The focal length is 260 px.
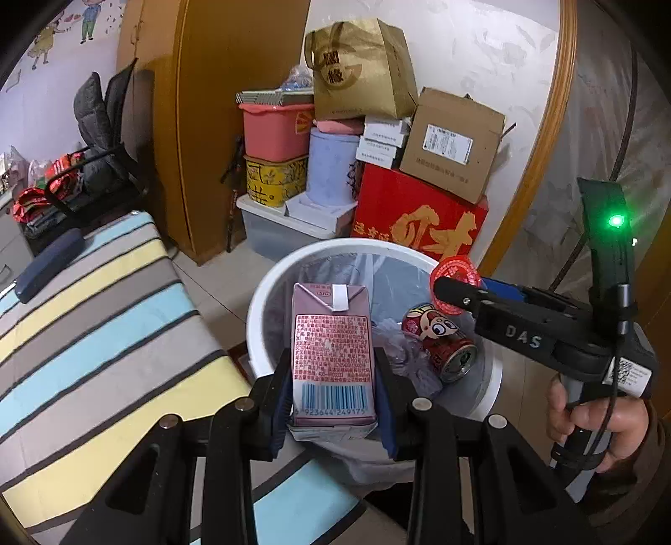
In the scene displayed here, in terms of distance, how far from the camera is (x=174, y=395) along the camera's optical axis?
15.3 centimetres

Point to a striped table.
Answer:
[84, 336]

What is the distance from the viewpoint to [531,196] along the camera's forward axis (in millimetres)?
604

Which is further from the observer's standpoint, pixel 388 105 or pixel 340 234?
pixel 340 234

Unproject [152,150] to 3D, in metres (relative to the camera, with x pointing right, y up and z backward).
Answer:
(-0.642, 0.496, -0.660)

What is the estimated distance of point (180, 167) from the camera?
65.4 centimetres

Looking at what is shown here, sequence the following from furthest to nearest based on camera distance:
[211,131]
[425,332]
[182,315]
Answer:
[211,131] → [425,332] → [182,315]

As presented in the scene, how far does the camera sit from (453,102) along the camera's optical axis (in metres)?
0.466

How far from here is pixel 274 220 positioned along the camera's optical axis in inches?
33.75

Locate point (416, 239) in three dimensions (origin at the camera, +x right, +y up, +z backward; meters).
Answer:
(0.266, 0.155, -0.770)

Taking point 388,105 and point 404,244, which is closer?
point 388,105

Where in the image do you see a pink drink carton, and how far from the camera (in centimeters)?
(332, 348), 10.5 centimeters

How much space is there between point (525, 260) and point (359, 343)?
1.202 m

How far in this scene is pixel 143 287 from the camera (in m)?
0.218

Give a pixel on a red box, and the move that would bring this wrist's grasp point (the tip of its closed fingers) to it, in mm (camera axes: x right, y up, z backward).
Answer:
(420, 226), offset (269, 226, -608)

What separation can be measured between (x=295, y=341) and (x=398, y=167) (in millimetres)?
720

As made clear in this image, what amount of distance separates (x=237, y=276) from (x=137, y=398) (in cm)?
84.8

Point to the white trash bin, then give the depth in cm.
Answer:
[268, 289], 22.6 cm

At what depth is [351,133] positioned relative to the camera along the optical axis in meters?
0.699

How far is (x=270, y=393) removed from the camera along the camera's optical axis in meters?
0.086

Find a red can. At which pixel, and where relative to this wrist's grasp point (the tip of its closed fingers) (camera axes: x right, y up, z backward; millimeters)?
(440, 339), offset (106, -14, -102)

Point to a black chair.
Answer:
(105, 146)

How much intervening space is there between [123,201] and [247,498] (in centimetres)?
92.1
